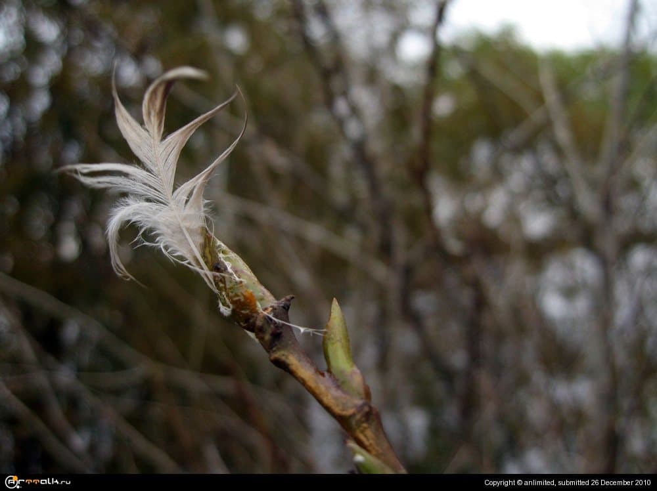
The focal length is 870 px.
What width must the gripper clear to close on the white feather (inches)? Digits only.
1.1
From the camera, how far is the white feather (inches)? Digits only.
6.5
